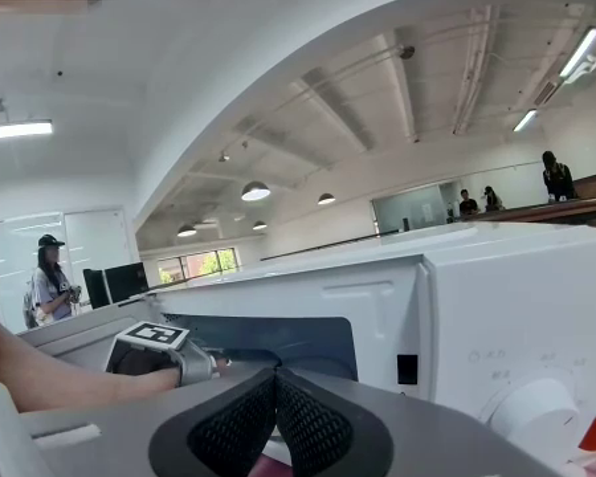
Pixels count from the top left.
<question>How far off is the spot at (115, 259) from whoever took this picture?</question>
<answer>7.5 ft.</answer>
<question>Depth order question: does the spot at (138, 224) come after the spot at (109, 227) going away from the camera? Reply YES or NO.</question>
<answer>YES.</answer>
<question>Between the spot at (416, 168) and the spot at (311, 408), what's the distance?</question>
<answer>17.5 ft.</answer>
